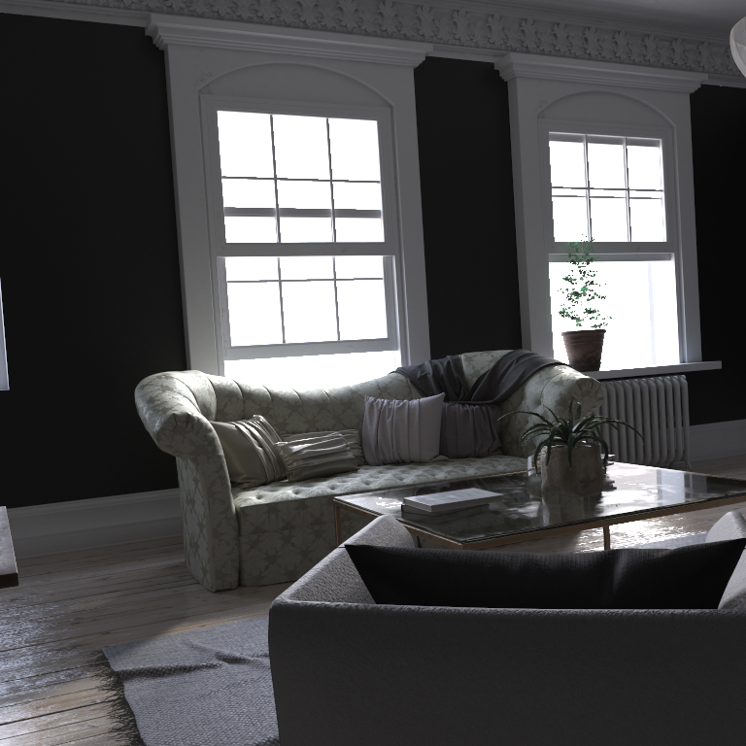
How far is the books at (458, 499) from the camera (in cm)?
319.8
